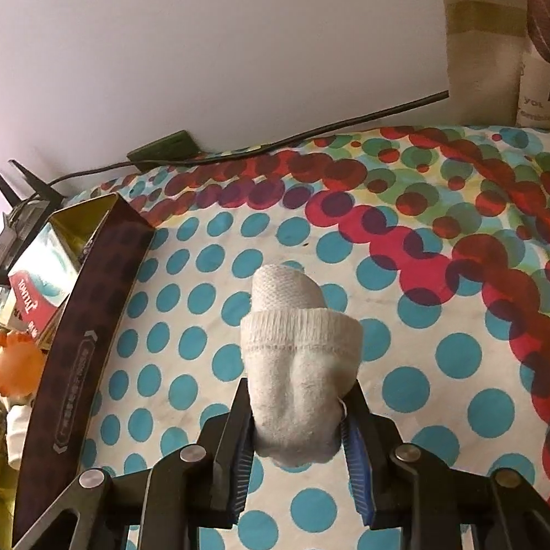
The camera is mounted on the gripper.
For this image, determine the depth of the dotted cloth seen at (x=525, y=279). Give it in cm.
Approximately 15.6 centimetres.
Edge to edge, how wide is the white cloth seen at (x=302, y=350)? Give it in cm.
My estimate is 3.6 centimetres.
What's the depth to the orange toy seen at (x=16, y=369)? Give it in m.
0.194 metres.
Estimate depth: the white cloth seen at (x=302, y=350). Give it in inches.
It's about 3.9 inches away.
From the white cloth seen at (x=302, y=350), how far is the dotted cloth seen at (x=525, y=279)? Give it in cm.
About 14.0 centimetres, straight-line.
